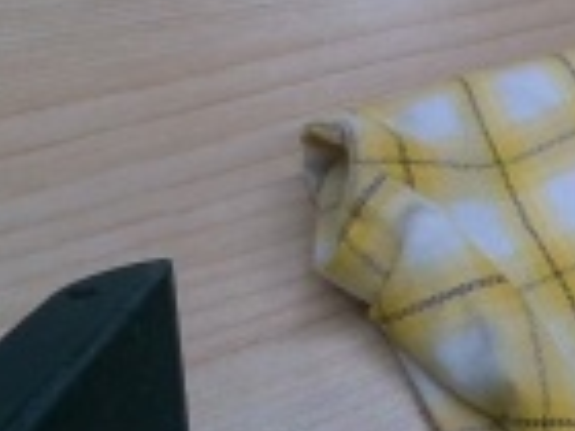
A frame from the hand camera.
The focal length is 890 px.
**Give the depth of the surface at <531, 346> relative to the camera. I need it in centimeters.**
Approx. 17.1 cm.

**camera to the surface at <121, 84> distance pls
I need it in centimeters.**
Approx. 22.4 cm.

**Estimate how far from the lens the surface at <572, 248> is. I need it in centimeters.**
Approx. 19.1 cm.

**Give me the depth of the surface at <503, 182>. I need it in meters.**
Approx. 0.195 m.

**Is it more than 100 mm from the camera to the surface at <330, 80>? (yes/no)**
Yes.

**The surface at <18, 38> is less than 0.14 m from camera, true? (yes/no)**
No.

